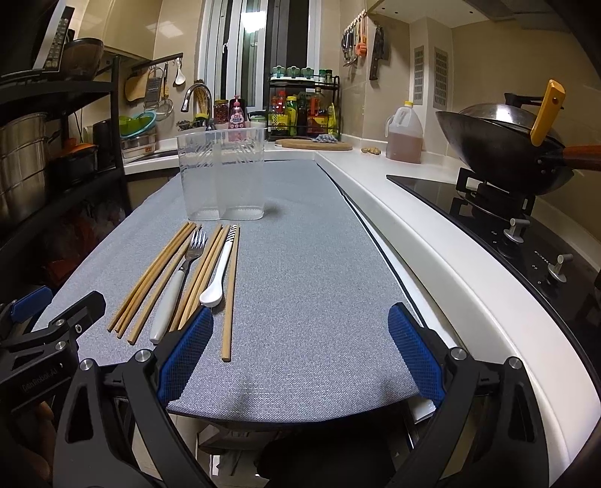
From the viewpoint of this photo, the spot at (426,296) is 22 centimeters away.
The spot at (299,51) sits 109 centimeters from the camera.
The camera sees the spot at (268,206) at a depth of 44 centimeters.
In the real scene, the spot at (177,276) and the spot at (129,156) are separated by 128 centimeters, point to point.
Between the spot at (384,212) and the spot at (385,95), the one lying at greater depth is the spot at (385,95).
